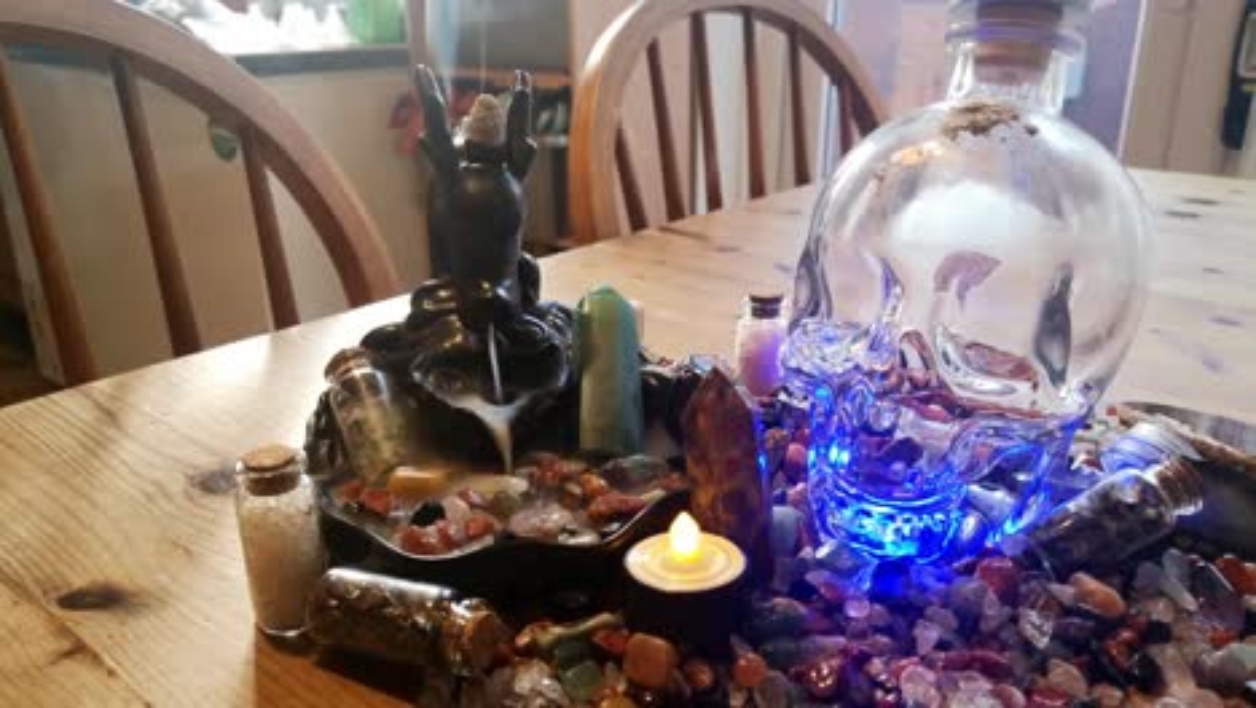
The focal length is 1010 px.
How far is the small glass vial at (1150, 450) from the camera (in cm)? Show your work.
Edge pixels: (1100, 466), (1194, 449)
Real size ≈ 5.4 cm
Size in the image = √((1194 - 1100)² + (466 - 449)²) = 96 px
Depth = focal length × real size / size in the image = 1010 × 5.4 / 96 = 56.8 cm
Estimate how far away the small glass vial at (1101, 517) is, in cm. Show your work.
Edge pixels: (1039, 565), (1197, 472)
Real size ≈ 9.5 cm
Size in the image = √((1197 - 1039)² + (565 - 472)²) = 183 px
Depth = focal length × real size / size in the image = 1010 × 9.5 / 183 = 52.4 cm
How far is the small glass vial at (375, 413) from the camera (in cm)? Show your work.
Edge pixels: (345, 348), (391, 470)
Real size ≈ 7.4 cm
Size in the image = √((391 - 345)² + (470 - 348)²) = 130 px
Depth = focal length × real size / size in the image = 1010 × 7.4 / 130 = 57.5 cm
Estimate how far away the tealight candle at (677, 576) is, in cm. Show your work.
Edge pixels: (685, 511), (685, 650)
Real size ≈ 6.2 cm
Size in the image = 650 - 511 = 139 px
Depth = focal length × real size / size in the image = 1010 × 6.2 / 139 = 45.1 cm
